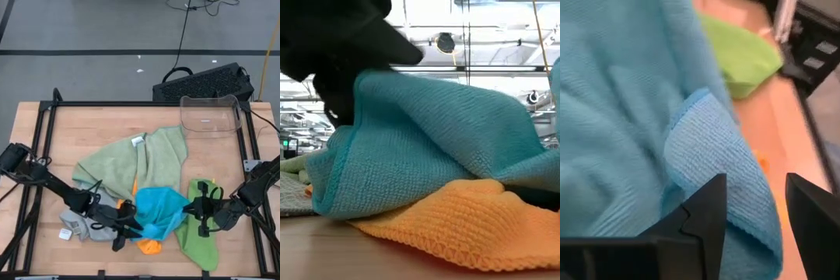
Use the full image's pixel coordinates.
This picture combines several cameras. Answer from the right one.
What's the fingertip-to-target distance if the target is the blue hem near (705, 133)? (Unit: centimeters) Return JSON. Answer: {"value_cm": 3.6}
